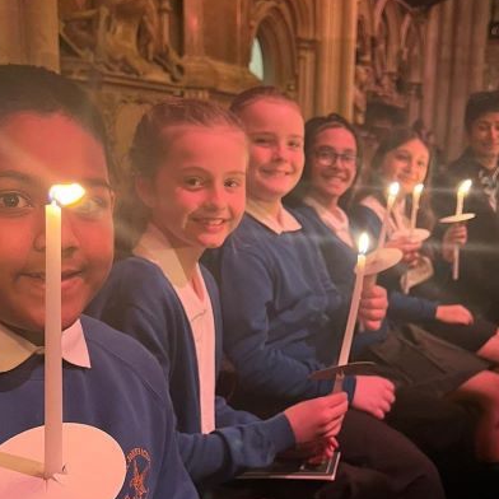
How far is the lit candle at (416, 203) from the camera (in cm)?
207.4
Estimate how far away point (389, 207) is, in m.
1.765
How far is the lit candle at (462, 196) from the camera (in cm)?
229.5
